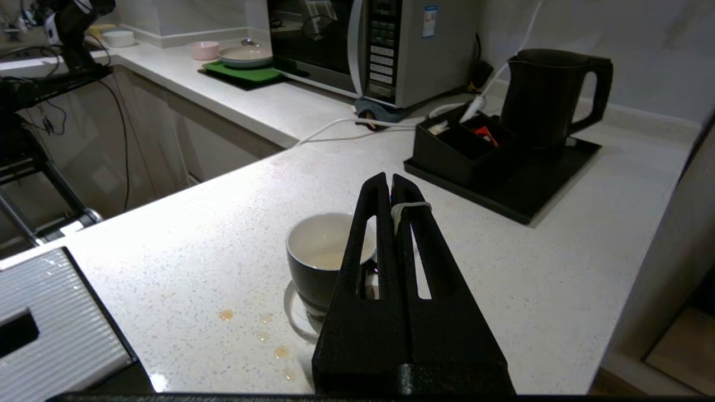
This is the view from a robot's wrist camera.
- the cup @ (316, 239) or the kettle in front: the cup
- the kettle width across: 0.178 meters
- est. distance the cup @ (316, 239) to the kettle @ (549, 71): 0.503 meters
